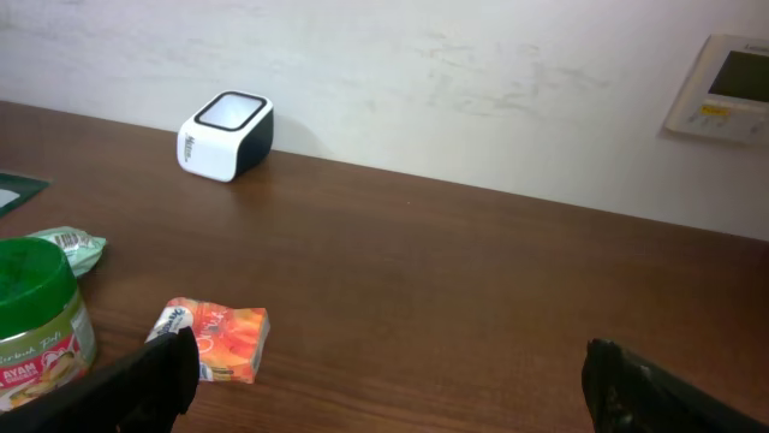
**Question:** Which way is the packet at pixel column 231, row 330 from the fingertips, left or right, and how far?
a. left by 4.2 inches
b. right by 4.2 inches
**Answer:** a. left by 4.2 inches

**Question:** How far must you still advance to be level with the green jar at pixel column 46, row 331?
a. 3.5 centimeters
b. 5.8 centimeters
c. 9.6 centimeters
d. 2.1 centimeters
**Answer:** c. 9.6 centimeters

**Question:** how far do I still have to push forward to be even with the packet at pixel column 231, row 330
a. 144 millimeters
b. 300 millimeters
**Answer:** a. 144 millimeters

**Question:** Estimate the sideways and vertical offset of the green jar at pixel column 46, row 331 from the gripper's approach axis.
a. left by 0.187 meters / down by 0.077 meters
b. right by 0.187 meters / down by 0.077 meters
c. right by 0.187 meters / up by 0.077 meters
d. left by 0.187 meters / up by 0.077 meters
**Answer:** a. left by 0.187 meters / down by 0.077 meters

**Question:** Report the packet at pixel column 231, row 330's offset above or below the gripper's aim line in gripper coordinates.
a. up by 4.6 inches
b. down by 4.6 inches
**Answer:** b. down by 4.6 inches

